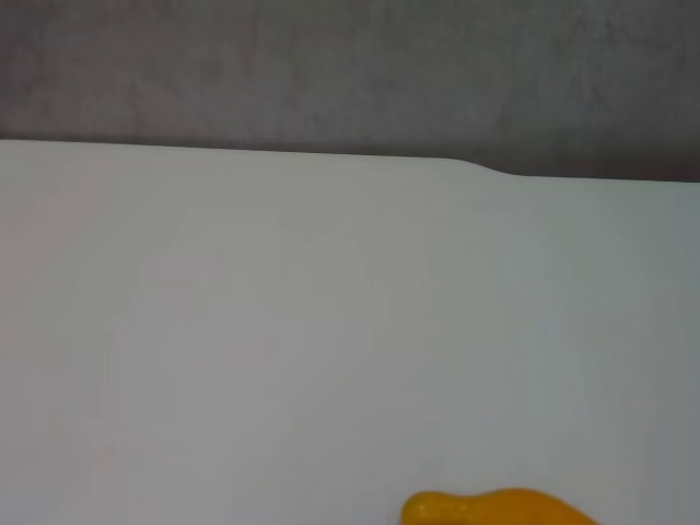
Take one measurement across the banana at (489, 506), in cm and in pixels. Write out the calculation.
Physical size ≈ 6.7 cm
Edges: (403, 506), (572, 506)
Apparent size = 572 − 403 = 169 px
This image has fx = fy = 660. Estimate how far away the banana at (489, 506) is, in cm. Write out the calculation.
Distance from the camera = focal length × physical size / apparent size = 660 × 6.7 / 169 = 26.2 cm
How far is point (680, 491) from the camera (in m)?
0.300
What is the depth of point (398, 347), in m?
0.365
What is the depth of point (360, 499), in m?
0.289
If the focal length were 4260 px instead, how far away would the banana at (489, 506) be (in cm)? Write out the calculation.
Distance from the camera = focal length × physical size / apparent size = 4260 × 6.7 / 169 = 168.9 cm
